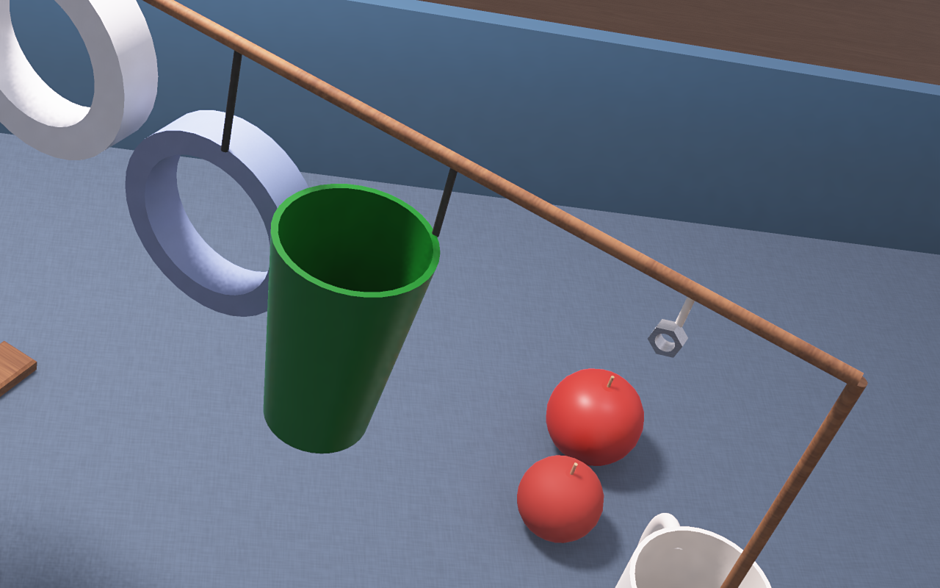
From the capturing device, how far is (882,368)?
3.742 feet

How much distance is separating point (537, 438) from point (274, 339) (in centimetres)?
45.3

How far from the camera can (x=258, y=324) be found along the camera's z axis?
1000 mm

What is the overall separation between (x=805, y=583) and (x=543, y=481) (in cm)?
21.6

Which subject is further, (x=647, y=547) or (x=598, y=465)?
(x=598, y=465)

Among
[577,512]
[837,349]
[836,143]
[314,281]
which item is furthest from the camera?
[836,143]

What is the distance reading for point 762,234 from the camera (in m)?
1.247

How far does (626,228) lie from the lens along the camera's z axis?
3.944ft

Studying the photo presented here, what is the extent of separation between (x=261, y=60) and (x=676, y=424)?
0.576m

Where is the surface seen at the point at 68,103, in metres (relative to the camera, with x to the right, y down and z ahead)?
(-0.205, -0.097, 0.665)

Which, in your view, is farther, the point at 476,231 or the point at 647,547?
the point at 476,231

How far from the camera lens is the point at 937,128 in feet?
4.396

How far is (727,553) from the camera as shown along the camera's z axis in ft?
2.631

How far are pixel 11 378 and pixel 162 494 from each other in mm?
136

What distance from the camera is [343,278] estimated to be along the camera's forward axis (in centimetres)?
59.4

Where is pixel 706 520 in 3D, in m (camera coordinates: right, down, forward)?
(0.175, 0.167, 0.961)

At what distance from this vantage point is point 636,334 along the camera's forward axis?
43.15 inches
